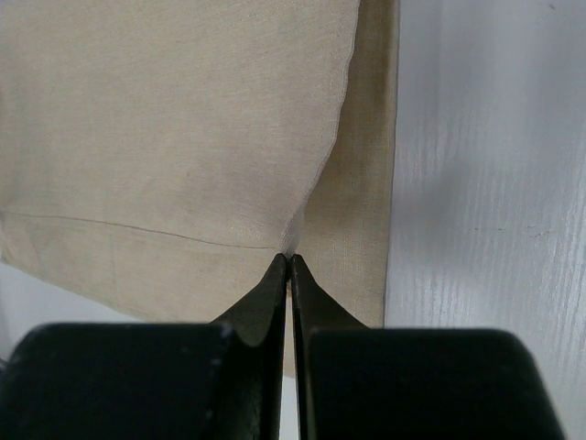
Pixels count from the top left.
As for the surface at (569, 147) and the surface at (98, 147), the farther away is the surface at (98, 147).
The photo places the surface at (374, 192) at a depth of 18.9 centimetres.
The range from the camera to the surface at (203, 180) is 24.7 centimetres.
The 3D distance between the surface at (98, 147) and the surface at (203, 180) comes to 12.4 centimetres.
